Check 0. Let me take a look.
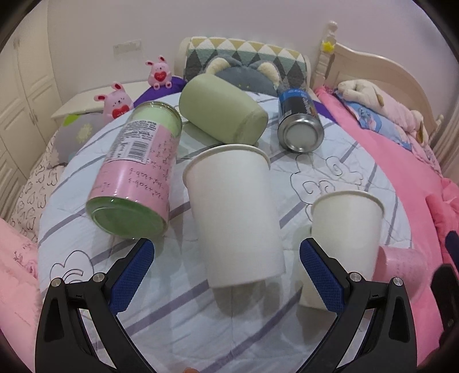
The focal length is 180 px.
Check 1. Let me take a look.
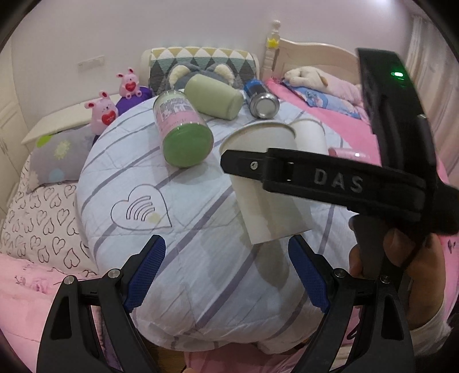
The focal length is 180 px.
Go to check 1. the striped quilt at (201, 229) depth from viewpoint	170 millimeters
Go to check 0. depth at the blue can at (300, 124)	196 millimeters
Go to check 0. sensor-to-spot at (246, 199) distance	109 millimeters
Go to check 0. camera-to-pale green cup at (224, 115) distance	191 millimeters
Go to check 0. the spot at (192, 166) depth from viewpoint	125 millimeters
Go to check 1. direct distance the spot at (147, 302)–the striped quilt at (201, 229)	88 millimeters
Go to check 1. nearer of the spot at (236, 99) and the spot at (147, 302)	The spot at (147, 302)
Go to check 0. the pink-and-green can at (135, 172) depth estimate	106 millimeters
